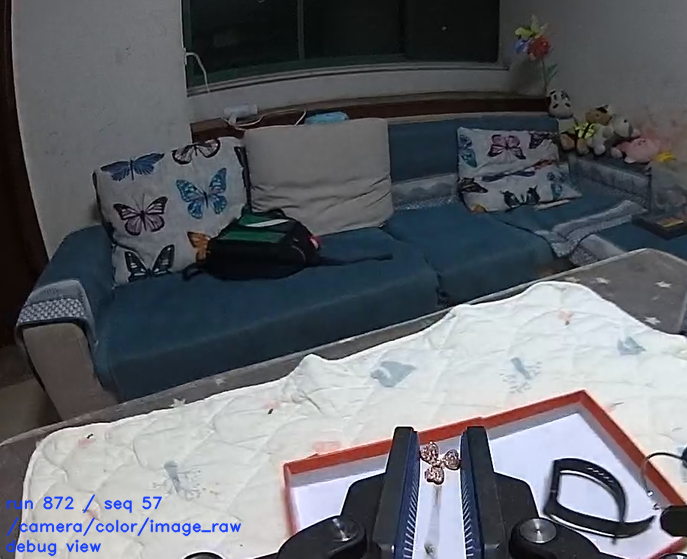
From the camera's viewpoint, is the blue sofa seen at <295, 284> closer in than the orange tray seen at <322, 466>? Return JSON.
{"estimate": false}
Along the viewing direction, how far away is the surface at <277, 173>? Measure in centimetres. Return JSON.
{"estimate_cm": 183}
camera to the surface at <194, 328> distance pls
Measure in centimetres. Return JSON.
{"estimate_cm": 130}
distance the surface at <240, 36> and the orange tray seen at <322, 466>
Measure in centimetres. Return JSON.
{"estimate_cm": 257}
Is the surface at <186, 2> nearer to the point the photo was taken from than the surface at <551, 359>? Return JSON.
{"estimate": false}
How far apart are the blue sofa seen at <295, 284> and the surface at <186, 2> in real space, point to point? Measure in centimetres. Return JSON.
{"estimate_cm": 187}
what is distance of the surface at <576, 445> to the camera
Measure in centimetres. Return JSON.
{"estimate_cm": 37}
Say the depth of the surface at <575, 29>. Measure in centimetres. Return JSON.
{"estimate_cm": 215}
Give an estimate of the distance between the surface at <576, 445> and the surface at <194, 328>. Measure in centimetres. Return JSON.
{"estimate_cm": 114}
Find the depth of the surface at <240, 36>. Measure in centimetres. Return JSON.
{"estimate_cm": 234}
